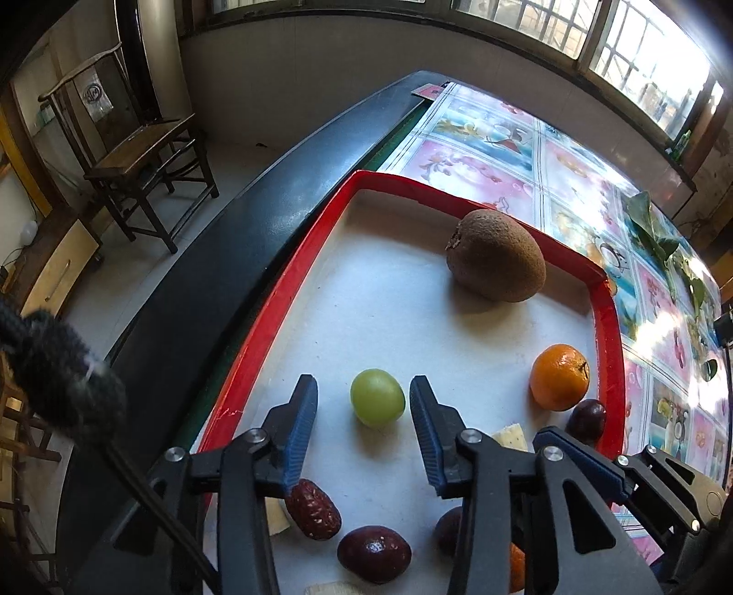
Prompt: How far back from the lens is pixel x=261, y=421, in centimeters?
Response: Around 11.7 centimeters

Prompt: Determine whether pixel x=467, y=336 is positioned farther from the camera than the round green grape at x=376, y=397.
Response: Yes

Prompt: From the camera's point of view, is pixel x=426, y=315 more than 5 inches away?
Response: Yes

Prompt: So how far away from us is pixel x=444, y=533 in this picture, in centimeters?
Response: Around 8.7 centimeters

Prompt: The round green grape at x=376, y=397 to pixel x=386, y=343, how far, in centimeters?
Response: Around 3.7 centimeters

